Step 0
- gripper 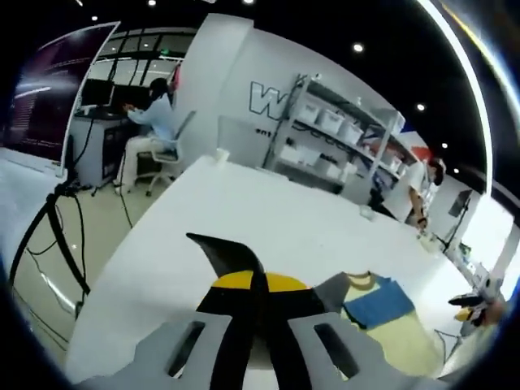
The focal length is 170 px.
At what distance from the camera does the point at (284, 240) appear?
Around 17.8 inches.
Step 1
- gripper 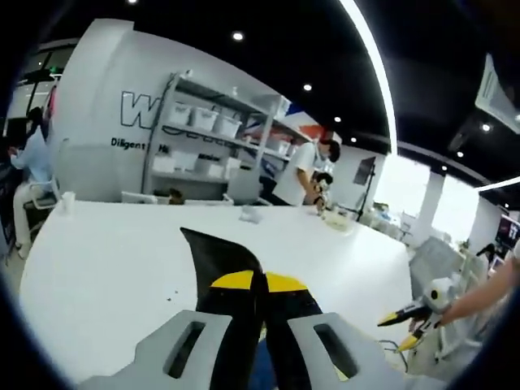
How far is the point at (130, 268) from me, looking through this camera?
Around 12.9 inches.
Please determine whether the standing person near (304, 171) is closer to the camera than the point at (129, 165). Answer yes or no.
Yes.
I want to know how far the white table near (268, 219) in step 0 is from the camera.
Around 20.6 inches.
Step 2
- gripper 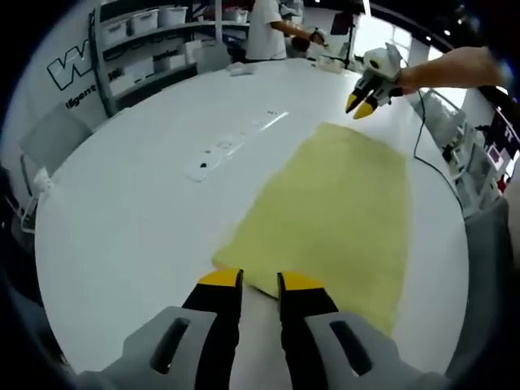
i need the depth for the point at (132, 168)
Around 10.2 inches.
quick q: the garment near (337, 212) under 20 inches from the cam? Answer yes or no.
Yes.
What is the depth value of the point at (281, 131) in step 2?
Around 13.2 inches.
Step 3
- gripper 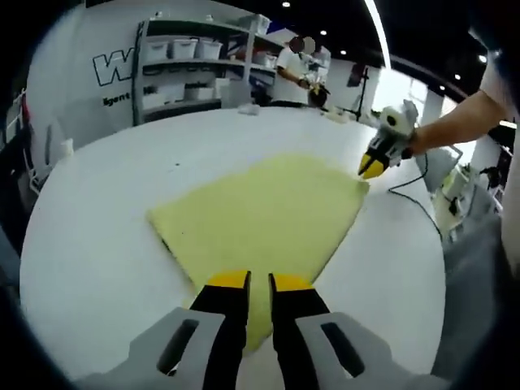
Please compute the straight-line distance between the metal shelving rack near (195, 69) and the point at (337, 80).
Around 170.2 inches.
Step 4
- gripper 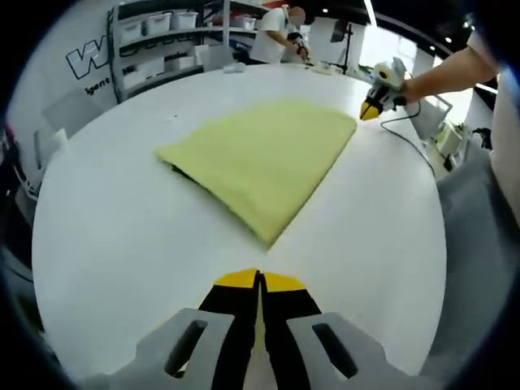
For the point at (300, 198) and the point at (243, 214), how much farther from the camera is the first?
Around 1.0 inches.
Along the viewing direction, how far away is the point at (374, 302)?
Around 4.5 inches.
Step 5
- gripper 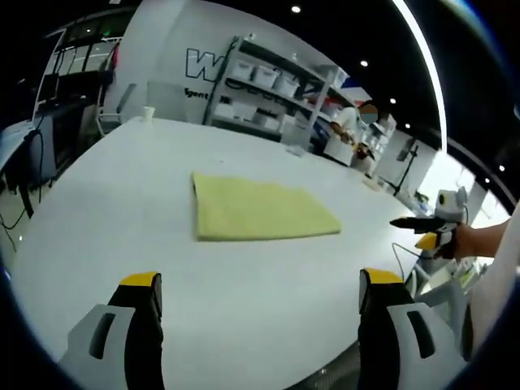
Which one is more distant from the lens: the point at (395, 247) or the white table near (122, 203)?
The point at (395, 247).
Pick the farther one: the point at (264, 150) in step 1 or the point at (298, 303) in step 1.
The point at (264, 150) in step 1.
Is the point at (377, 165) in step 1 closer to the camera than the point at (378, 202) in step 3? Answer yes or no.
No.
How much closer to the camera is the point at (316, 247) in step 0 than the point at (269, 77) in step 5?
54.9 inches.
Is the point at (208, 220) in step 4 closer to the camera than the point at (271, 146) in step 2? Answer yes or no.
Yes.
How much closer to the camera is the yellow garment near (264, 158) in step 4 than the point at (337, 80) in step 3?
155.0 inches.
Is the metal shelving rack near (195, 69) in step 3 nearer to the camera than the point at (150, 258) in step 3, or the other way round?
The point at (150, 258) in step 3.
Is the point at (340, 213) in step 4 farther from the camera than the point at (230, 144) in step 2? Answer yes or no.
No.
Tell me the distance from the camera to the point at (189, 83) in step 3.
Around 80.4 inches.
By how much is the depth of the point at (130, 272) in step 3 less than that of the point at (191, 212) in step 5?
6.6 inches.
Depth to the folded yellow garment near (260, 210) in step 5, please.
Around 15.3 inches.
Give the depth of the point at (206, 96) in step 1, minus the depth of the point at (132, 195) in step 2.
71.2 inches.
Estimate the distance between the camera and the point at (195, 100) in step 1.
Around 83.1 inches.
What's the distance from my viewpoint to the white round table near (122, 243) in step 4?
Around 5.3 inches.
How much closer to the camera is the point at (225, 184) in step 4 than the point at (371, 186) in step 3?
6.9 inches.
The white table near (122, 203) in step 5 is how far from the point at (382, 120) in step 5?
Around 218.5 inches.
